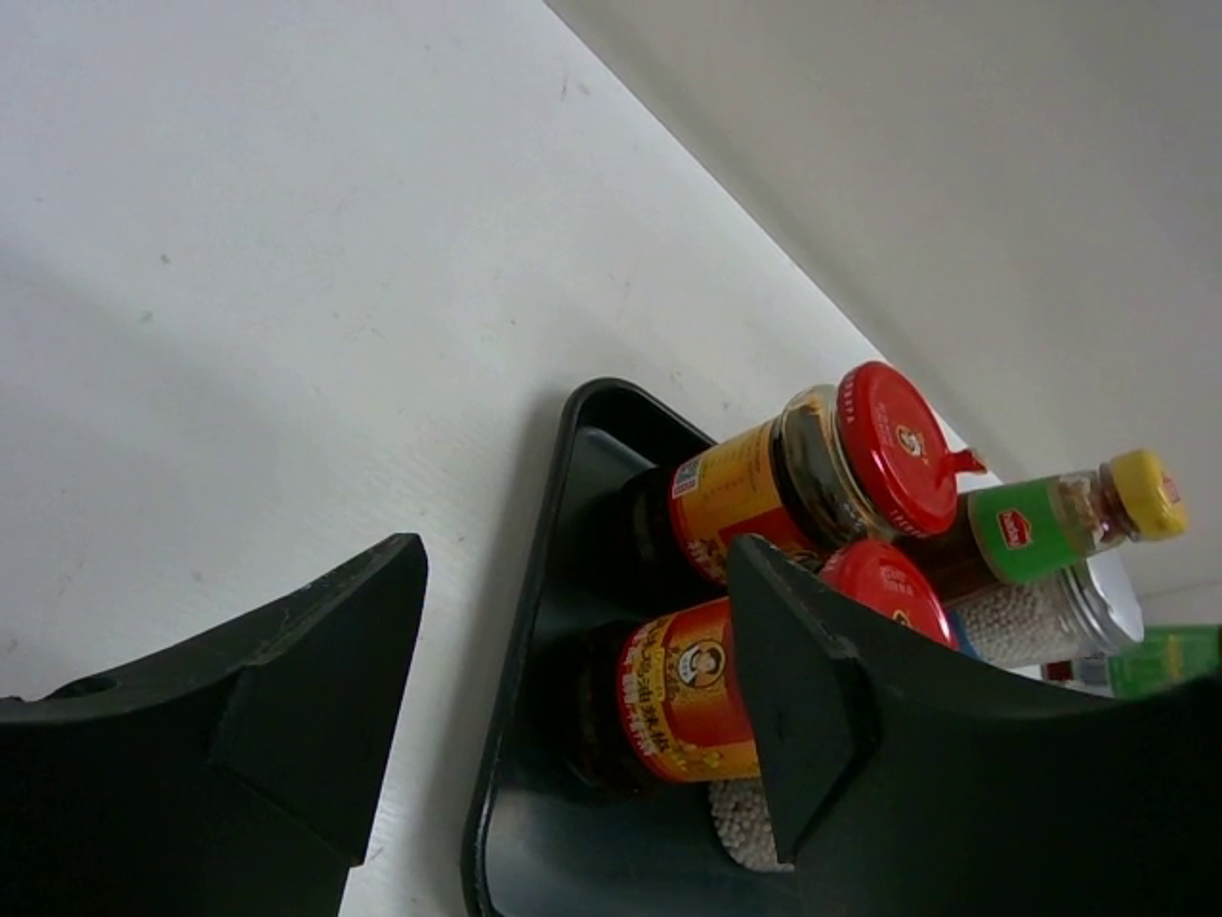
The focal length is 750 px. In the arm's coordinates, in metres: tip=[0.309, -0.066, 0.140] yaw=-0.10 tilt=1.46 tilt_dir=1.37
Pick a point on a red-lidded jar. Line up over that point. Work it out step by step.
Red-lidded jar: at (854, 463)
Where the gripper would land: (309, 680)
Offset right in the image: about 0.117 m
Offset up in the image: about 0.067 m
Image right, in the arm's axes = (cos(yaw), sin(yaw)) = (cos(-0.10), sin(-0.10)) = (0.995, -0.100)
Image up, in the arm's axes = (-sin(yaw), cos(yaw)) = (0.100, 0.995)
Move = offset right * image right + offset up * image up = 0.117 * (0.995, -0.100) + 0.067 * (0.100, 0.995) = (0.123, 0.055) m
New position = tip + move = (0.309, -0.066) + (0.123, 0.055) = (0.432, -0.011) m
Distance to move = sqrt(0.123^2 + 0.055^2) = 0.135 m
Lined up to begin with (within 0.02 m)? 0.135 >= 0.02, so no
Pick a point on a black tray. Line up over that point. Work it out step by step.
Black tray: at (548, 849)
Where the gripper would land: (309, 680)
Offset right in the image: about 0.097 m
Offset up in the image: about -0.043 m
Image right, in the arm's axes = (cos(yaw), sin(yaw)) = (cos(-0.10), sin(-0.10)) = (0.995, -0.100)
Image up, in the arm's axes = (-sin(yaw), cos(yaw)) = (0.100, 0.995)
Move = offset right * image right + offset up * image up = 0.097 * (0.995, -0.100) + (-0.043) * (0.100, 0.995) = (0.092, -0.052) m
New position = tip + move = (0.309, -0.066) + (0.092, -0.052) = (0.401, -0.118) m
Distance to move = sqrt(0.092^2 + (-0.052)^2) = 0.106 m
Lined up to begin with (within 0.02 m)? 0.106 >= 0.02, so no
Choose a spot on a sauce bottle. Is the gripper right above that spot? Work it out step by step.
Sauce bottle: at (1016, 533)
Where the gripper would land: (309, 680)
Offset right in the image: about 0.207 m
Offset up in the image: about 0.064 m
Image right, in the arm's axes = (cos(yaw), sin(yaw)) = (cos(-0.10), sin(-0.10)) = (0.995, -0.100)
Image up, in the arm's axes = (-sin(yaw), cos(yaw)) = (0.100, 0.995)
Move = offset right * image right + offset up * image up = 0.207 * (0.995, -0.100) + 0.064 * (0.100, 0.995) = (0.212, 0.043) m
New position = tip + move = (0.309, -0.066) + (0.212, 0.043) = (0.521, -0.023) m
Distance to move = sqrt(0.212^2 + 0.043^2) = 0.216 m
Lined up (within 0.02 m)? 0.216 >= 0.02, so no
